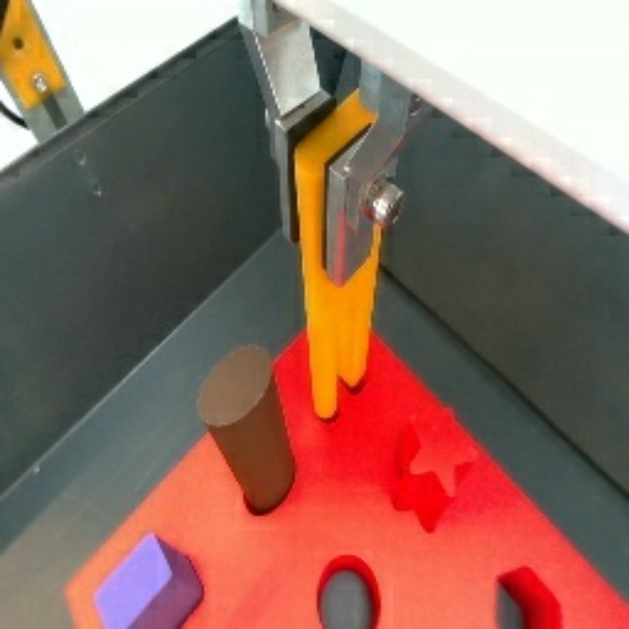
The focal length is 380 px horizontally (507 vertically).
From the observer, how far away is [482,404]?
1.009 ft

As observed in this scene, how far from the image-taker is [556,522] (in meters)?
0.267

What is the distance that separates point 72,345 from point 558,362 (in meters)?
0.376

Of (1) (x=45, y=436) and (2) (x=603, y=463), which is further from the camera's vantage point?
(1) (x=45, y=436)

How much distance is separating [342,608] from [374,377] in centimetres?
11.4

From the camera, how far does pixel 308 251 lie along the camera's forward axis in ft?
0.494

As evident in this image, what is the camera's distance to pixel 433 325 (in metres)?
0.341

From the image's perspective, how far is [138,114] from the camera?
0.282 m

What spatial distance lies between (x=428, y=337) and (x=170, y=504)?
0.228m

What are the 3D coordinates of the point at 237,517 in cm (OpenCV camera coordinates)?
(-4.3, 9.4, 23.5)

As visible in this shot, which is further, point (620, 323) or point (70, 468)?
point (70, 468)

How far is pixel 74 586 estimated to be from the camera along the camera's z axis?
0.225m

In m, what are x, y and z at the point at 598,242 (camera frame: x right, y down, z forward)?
(0.206, -0.038, 0.268)

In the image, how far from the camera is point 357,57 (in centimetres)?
37.1

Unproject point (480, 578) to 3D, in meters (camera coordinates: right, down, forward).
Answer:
(0.097, 0.111, 0.213)

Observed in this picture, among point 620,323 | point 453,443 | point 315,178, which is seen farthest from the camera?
point 620,323

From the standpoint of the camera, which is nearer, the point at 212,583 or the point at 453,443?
the point at 453,443

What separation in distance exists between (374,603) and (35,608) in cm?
23.4

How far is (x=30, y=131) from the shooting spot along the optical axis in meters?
0.291

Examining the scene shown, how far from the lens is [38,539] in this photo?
285mm

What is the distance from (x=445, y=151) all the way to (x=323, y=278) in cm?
22.0

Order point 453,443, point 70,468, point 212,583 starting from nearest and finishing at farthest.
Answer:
point 453,443
point 212,583
point 70,468

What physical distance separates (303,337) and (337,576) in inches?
4.89
